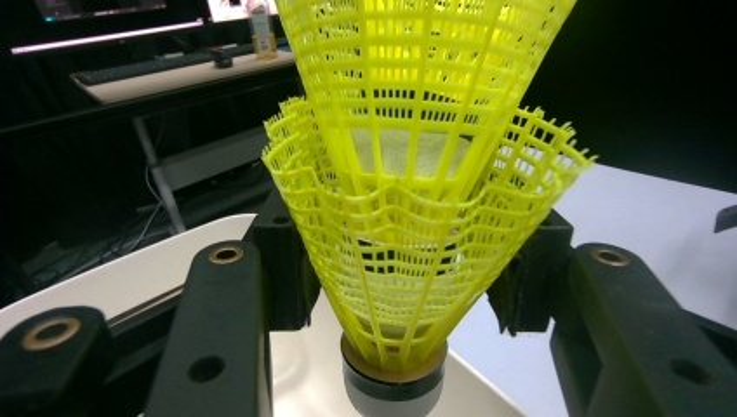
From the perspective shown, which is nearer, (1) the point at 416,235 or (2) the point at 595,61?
(1) the point at 416,235

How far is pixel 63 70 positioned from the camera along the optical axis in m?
1.348

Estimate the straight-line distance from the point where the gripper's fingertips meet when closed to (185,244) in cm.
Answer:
19.8

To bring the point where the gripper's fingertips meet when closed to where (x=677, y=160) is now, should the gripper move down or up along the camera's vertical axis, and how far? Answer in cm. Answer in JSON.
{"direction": "up", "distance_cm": 9.1}

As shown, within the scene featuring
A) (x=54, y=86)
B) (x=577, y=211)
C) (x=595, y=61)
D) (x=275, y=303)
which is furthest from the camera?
(x=54, y=86)

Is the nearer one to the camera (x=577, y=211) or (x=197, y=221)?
(x=577, y=211)

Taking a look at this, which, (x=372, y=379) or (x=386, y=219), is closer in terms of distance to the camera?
(x=386, y=219)

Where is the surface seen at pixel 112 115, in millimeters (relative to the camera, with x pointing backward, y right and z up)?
(-890, -610, 223)

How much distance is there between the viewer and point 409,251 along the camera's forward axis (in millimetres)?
70

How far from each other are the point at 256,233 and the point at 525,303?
64mm

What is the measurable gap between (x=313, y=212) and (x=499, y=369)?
0.993 feet

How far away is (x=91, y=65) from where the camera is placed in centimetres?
137.2

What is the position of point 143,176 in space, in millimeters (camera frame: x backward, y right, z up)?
(-1535, -921, 134)

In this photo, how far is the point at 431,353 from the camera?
0.298 feet

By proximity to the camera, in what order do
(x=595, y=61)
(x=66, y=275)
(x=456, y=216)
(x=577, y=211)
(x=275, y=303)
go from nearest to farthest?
(x=456, y=216), (x=275, y=303), (x=577, y=211), (x=595, y=61), (x=66, y=275)

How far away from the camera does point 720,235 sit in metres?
0.440

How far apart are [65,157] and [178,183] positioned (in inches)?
15.95

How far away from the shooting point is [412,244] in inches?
2.75

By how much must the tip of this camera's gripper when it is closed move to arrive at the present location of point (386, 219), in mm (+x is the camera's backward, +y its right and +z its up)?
(44, -7, 0)

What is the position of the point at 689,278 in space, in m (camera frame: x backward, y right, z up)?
(-0.385, 0.329, -0.072)

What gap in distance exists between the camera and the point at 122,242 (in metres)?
1.704

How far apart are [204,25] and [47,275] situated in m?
1.212

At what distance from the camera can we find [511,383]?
0.303 meters

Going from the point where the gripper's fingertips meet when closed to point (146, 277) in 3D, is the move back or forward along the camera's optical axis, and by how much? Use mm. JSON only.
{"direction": "forward", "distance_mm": 136}

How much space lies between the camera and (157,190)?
62.11 inches

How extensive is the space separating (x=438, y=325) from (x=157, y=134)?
190.0 cm

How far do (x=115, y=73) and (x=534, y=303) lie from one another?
1511 mm
